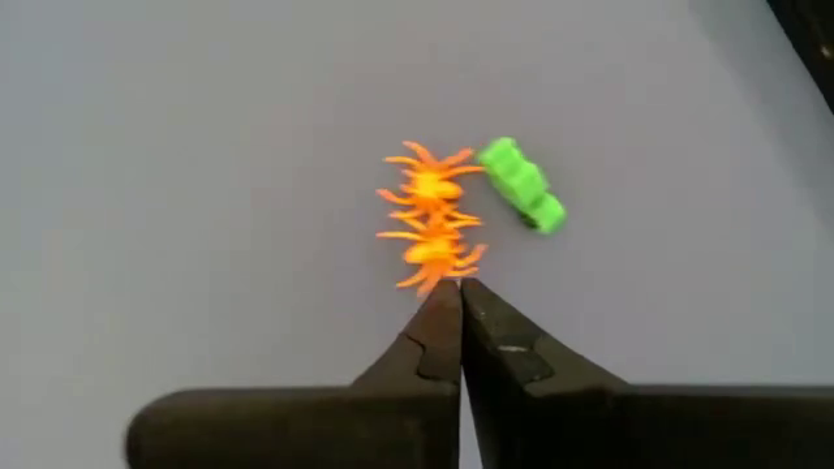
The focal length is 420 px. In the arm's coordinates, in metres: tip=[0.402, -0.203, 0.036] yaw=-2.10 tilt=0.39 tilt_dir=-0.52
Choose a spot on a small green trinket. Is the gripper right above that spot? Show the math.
Small green trinket: at (521, 185)
Going straight down, the gripper lands at: (445, 287)
Error right in the picture ≈ 0.023 m
Error up in the picture ≈ 0.033 m
Picture right, in the arm's axes = (cos(yaw), sin(yaw)) = (cos(-2.10), sin(-2.10)) = (-0.505, -0.863)
Picture up, in the arm's axes = (-sin(yaw), cos(yaw)) = (0.863, -0.505)
Move = error right × picture right + error up × picture up = 0.023 × (-0.505, -0.863) + 0.033 × (0.863, -0.505) = (0.017, -0.037) m
Goal = tip + move = (0.402, -0.203) + (0.017, -0.037) = (0.419, -0.240) m
Length of the move = √(0.017² + (-0.037)²) = 0.041 m
Lined up (within 0.02 m)? 0.041 ≥ 0.02, so no
